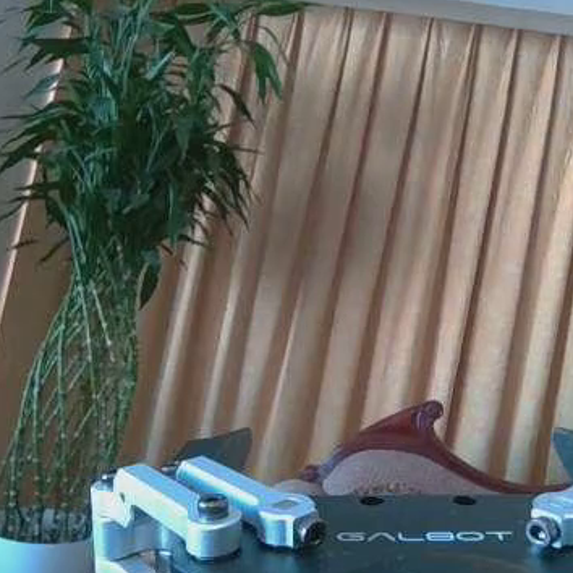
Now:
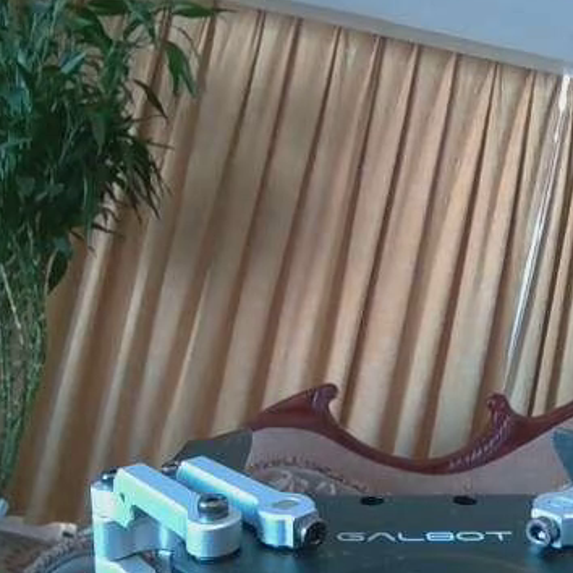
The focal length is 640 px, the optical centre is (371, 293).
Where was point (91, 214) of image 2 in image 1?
[178, 225]
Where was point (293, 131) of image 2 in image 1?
[386, 132]
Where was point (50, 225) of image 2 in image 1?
[139, 238]
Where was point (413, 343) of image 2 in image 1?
[524, 355]
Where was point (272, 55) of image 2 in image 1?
[362, 54]
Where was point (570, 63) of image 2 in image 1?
out of view
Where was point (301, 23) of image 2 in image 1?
[391, 18]
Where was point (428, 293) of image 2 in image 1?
[538, 299]
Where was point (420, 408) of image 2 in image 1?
[533, 427]
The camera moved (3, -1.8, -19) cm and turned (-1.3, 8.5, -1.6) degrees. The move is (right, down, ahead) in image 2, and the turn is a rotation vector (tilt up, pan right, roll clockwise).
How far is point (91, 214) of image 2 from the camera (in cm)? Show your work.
In image 1: (178, 225)
Lens distortion: small
With the camera's turn undone = (178, 225) rotated by (1.3, -8.5, 1.6) degrees = (70, 199)
Shift in x = 70 - 91 = -21 px
Pixels from centre = 70 - 371 = -301 px
Depth = (focal length * move right - pixels from centre * move ahead) / shift = (640 * 3 - (-301) * (-19)) / (-21) = (1920 - 5719) / (-21) = -3799 / (-21) = 180.9 cm
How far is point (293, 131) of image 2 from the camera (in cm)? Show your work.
In image 1: (386, 132)
Lens distortion: small
With the camera's turn undone = (386, 132) rotated by (1.3, -8.5, 1.6) degrees = (295, 114)
Shift in y = 114 - 131 = -17 px
Pixels from centre = 114 - 293 = -179 px
Depth = (focal length * move down - pixels from centre * move ahead) / shift = (640 * (-1.8) - (-179) * (-19)) / (-17) = (-1152 - 3401) / (-17) = -4553 / (-17) = 267.8 cm
